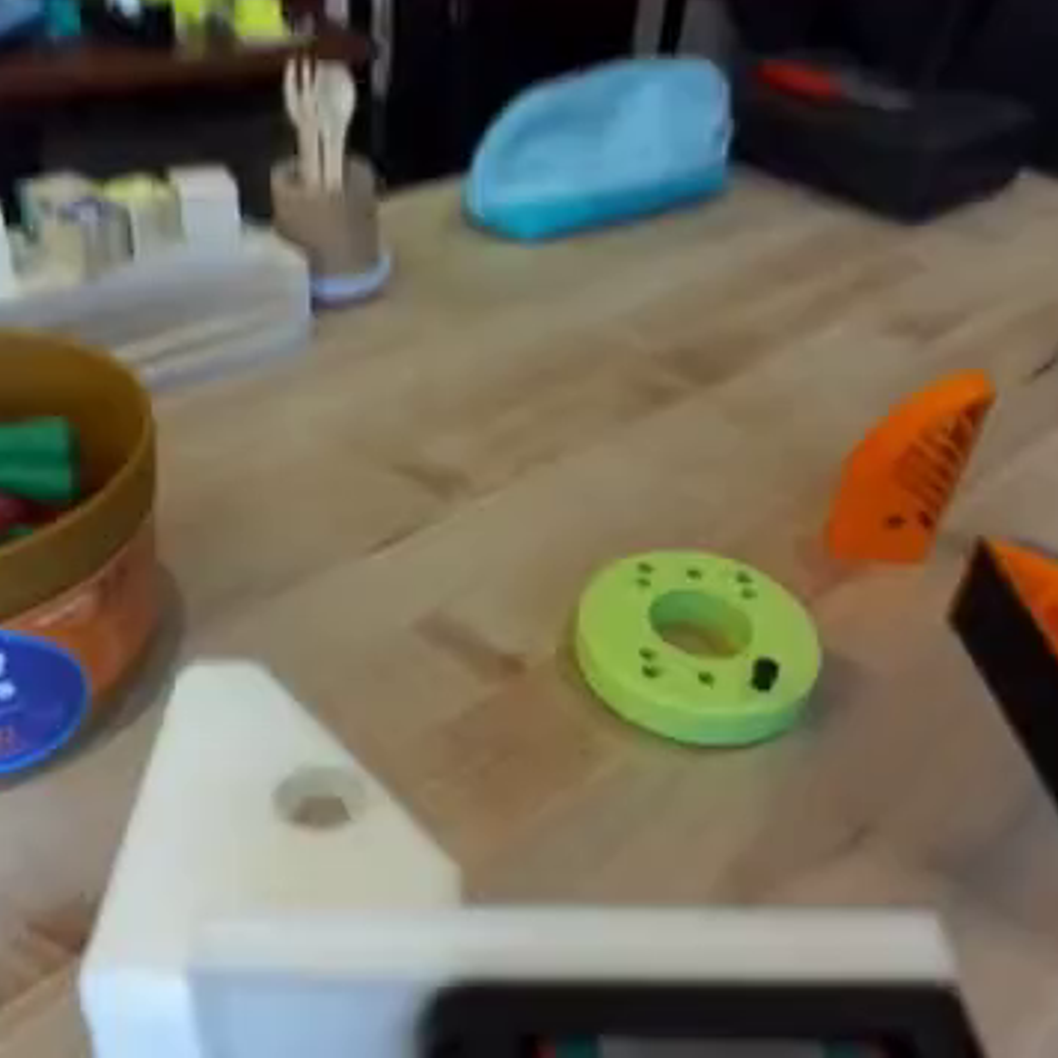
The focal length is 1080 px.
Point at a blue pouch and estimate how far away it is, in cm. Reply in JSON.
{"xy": [601, 150], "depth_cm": 72.5}
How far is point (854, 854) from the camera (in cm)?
34.3
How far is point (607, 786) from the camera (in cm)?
35.8
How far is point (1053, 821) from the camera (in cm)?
35.8
